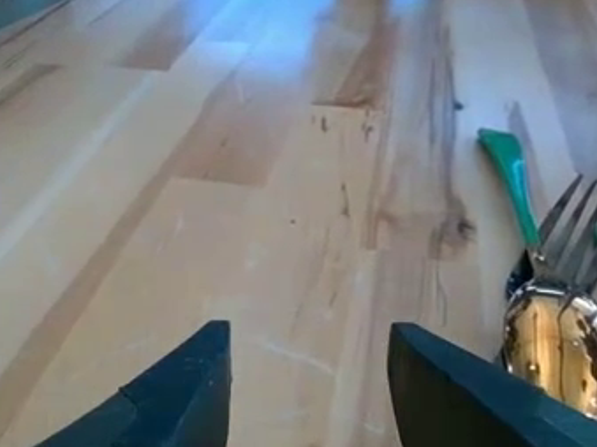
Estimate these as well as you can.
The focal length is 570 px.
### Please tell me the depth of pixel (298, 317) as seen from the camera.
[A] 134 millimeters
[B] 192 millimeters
[B]

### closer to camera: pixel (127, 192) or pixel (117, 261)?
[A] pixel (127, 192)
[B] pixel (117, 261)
[B]

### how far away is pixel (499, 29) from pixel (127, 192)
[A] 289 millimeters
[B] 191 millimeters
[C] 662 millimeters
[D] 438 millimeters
[A]

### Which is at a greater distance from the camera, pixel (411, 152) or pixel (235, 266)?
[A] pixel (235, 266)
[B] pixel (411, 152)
[B]

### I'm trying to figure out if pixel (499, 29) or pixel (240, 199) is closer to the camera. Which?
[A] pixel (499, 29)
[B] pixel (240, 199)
[B]

